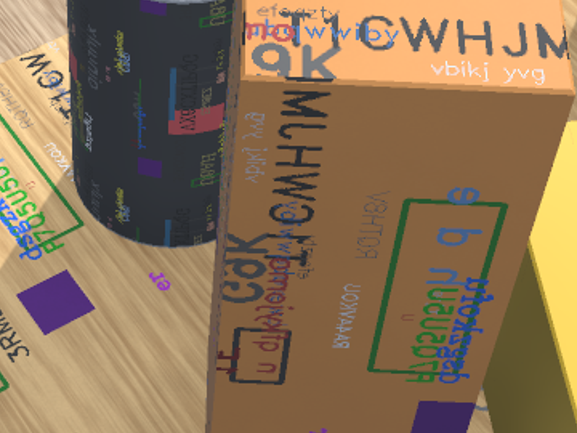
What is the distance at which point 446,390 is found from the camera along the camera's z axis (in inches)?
16.54

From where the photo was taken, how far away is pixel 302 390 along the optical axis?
16.54 inches

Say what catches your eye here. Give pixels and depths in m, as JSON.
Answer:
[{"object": "can", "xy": [153, 36], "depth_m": 0.465}, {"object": "box", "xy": [374, 186], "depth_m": 0.355}]

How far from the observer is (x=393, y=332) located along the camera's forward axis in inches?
15.72

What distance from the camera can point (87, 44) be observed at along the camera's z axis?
0.484m

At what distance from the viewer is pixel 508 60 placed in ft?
1.100

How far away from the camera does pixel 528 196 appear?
1.173ft
